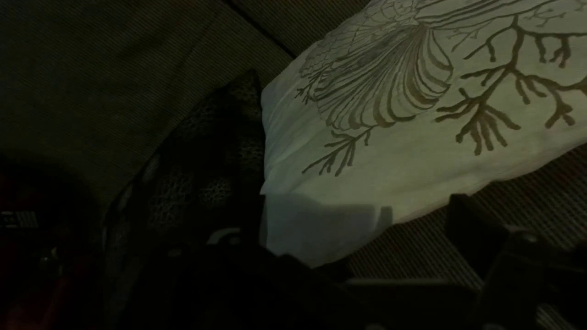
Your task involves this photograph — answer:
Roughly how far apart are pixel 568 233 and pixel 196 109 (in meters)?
0.508

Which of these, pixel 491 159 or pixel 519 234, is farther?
pixel 491 159

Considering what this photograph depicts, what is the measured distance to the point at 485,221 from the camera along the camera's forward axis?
0.129 metres

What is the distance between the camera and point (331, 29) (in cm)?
55.0

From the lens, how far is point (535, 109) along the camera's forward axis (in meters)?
0.220

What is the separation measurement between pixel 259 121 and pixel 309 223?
0.997 feet

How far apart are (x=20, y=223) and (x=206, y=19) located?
533mm

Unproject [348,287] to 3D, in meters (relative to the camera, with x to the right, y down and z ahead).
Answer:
(0.015, 0.033, 0.093)

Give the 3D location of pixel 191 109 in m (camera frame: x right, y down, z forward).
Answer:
(-0.177, -0.099, 0.574)

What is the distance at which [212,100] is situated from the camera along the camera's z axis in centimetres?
56.3

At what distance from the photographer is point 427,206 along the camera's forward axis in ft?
0.754

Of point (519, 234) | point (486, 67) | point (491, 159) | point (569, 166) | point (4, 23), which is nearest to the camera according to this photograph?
point (519, 234)

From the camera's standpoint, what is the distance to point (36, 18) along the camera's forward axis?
52.9cm

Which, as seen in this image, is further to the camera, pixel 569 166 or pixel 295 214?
pixel 569 166

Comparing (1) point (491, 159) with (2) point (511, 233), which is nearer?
(2) point (511, 233)

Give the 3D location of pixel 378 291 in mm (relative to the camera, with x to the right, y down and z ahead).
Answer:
(23, 34, 93)

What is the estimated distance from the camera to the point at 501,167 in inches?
8.59

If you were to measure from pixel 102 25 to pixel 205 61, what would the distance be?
0.168 m

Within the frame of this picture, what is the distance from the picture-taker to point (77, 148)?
62.7 cm

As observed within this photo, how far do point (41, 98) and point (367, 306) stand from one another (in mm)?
698

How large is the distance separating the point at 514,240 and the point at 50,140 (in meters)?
0.726

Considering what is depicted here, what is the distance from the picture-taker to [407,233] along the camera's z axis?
38.9 centimetres

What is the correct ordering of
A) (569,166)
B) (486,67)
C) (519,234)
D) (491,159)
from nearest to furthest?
(519,234) → (491,159) → (486,67) → (569,166)
